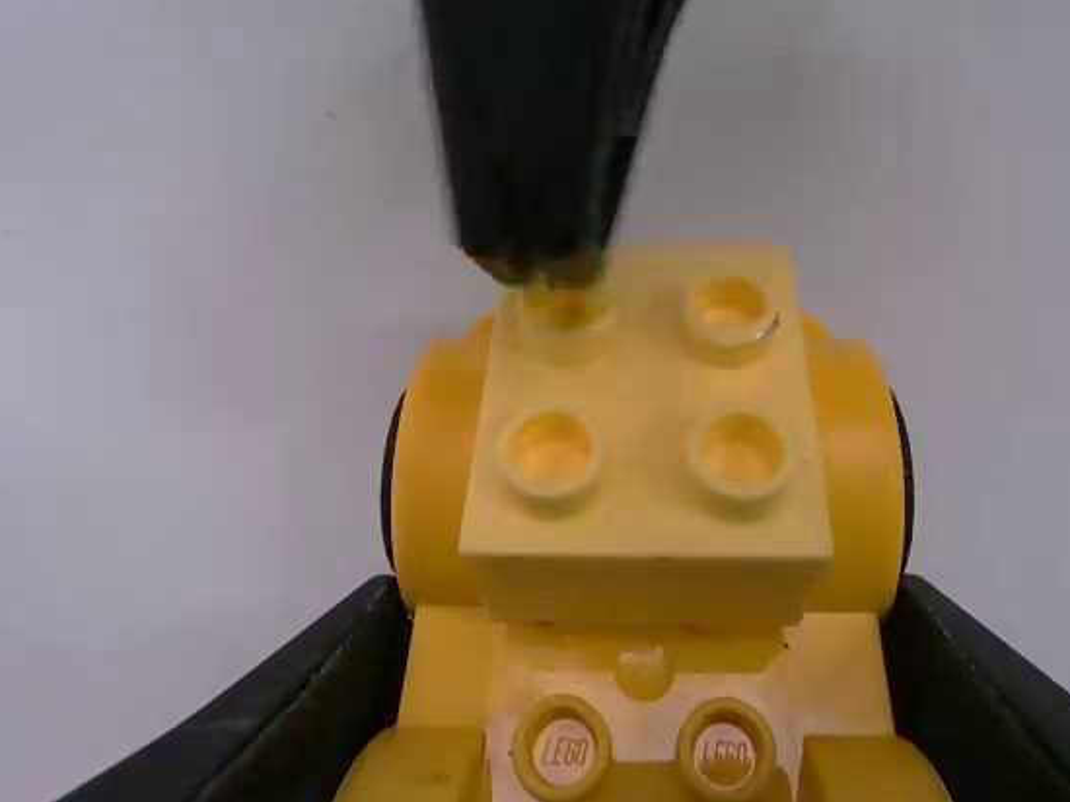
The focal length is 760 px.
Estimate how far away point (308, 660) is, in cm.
7.0
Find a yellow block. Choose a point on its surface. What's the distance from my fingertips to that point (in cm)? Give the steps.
Where the fingertips would meet: pixel (637, 622), depth ≈ 9.5 cm
Yellow block: pixel (644, 493), depth ≈ 6.9 cm
Forward = object depth - fingertip depth = 6.9 - 9.5 = -2.6 cm
Right of the fingertips ≈ 0.1 cm
Down from the fingertips ≈ -2.1 cm
Total distance = √(forward² + right² + down²) = √((-2.6)² + 0.1² + (-2.1)²) = 3.3 cm
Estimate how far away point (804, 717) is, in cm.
7.7
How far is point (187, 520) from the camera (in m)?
0.11
